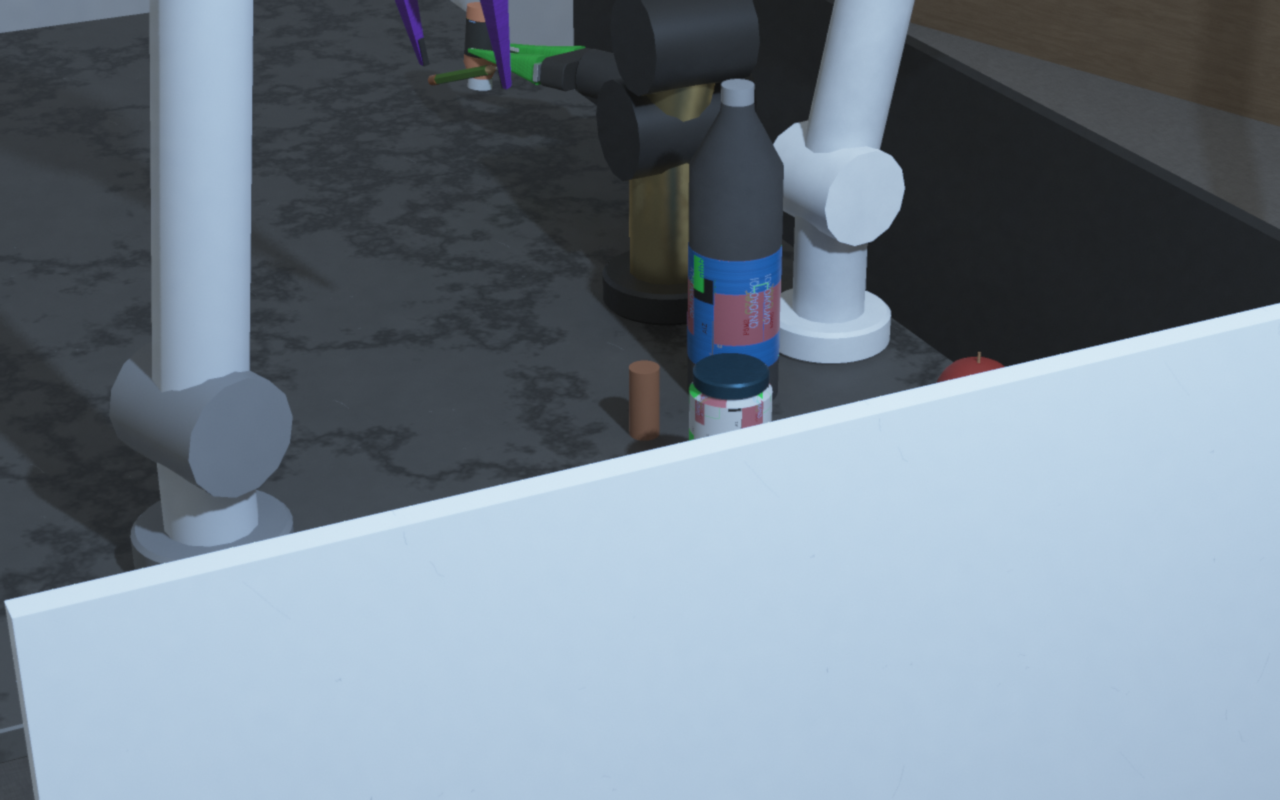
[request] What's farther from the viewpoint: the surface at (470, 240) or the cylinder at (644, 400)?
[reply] The surface at (470, 240).
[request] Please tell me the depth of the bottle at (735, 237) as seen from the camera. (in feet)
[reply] 6.9 ft.
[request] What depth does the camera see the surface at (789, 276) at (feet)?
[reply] 8.0 ft.
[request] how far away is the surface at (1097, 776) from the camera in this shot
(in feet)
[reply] 5.6 ft.
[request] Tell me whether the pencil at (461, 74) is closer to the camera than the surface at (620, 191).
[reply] Yes.
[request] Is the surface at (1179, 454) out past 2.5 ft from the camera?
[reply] Yes.
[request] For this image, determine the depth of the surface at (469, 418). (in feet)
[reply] 7.1 ft.
